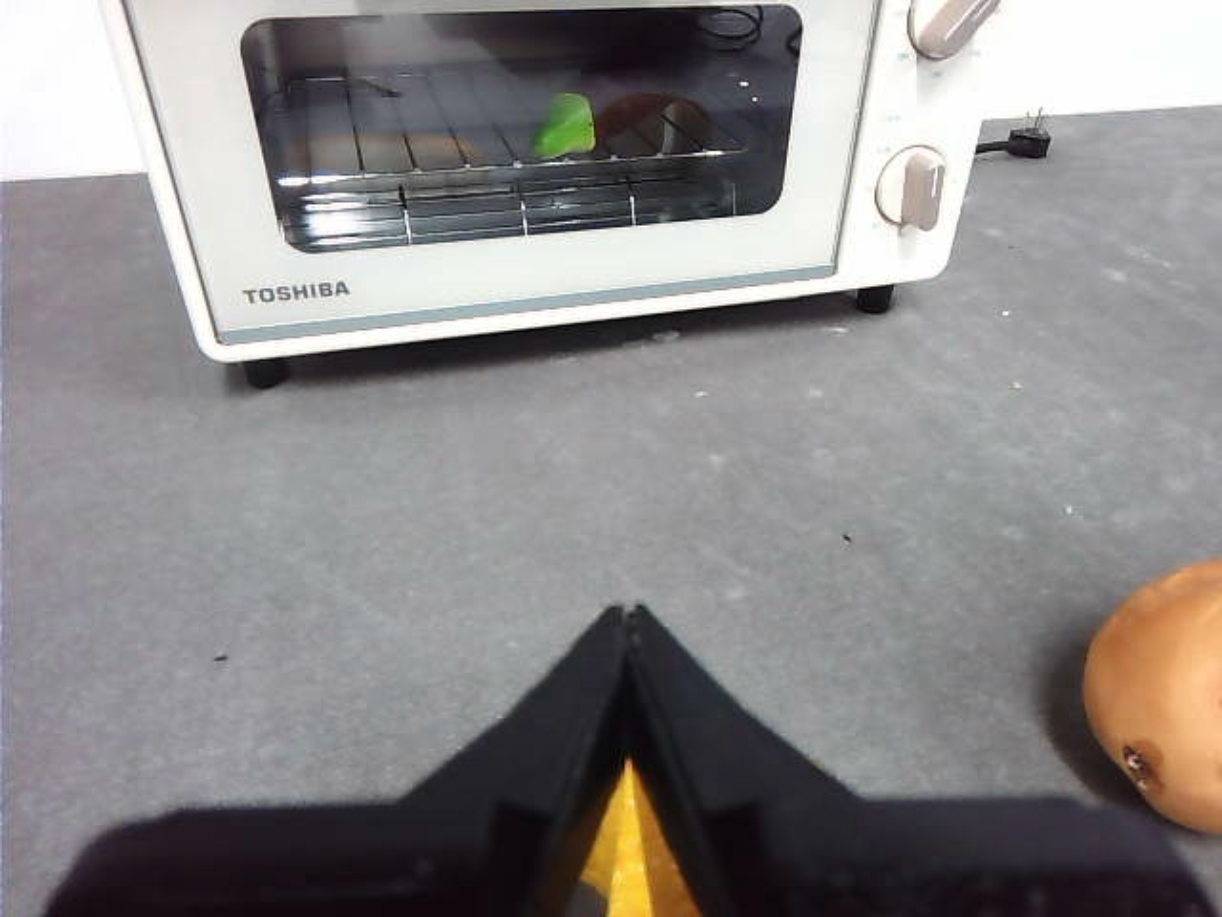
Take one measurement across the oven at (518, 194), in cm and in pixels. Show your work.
Real size ≈ 35.8 cm
Edge pixels: (153, 194), (965, 194)
Size in pixels = 965 - 153 = 812 px
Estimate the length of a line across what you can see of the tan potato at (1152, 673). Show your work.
Real size ≈ 6.0 cm
Edge pixels: (1152, 581), (1152, 809)
Size in pixels = 809 - 581 = 228 px
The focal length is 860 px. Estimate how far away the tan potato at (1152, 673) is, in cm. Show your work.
Distance = focal length × real size / size in pixels = 860 × 6.0 / 228 = 22.6 cm
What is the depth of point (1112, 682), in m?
0.230
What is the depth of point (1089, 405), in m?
0.406
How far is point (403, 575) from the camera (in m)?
0.306
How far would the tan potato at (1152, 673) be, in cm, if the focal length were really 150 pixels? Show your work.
Distance = focal length × real size / size in pixels = 150 × 6.0 / 228 = 3.9 cm
